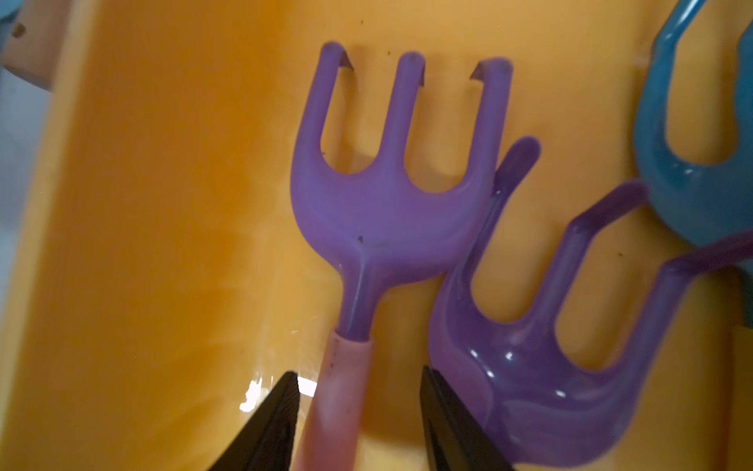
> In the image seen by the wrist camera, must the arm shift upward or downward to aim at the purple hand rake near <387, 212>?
up
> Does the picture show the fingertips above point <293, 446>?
yes
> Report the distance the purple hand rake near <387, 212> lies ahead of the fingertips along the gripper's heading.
approximately 2.4 centimetres
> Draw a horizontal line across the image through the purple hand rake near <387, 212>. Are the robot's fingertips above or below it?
below
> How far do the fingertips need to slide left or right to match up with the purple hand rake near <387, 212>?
right 0.6 centimetres
